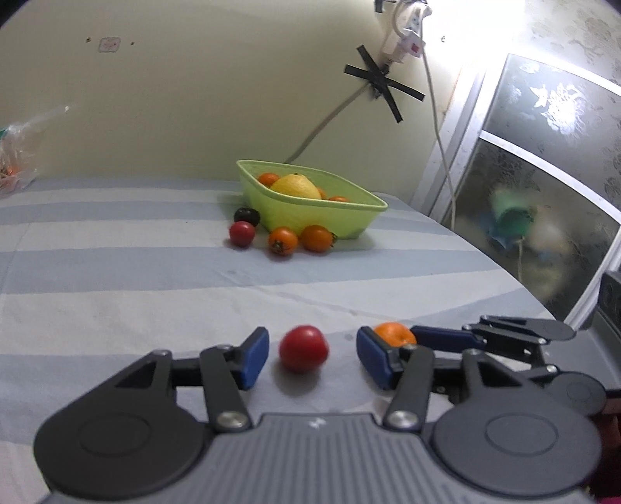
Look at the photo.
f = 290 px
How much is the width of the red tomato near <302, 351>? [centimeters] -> 3.0 centimeters
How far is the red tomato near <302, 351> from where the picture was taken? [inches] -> 6.4 inches
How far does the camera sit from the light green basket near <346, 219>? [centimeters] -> 34.7 centimeters
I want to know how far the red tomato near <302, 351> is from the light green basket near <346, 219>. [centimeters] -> 21.7 centimeters
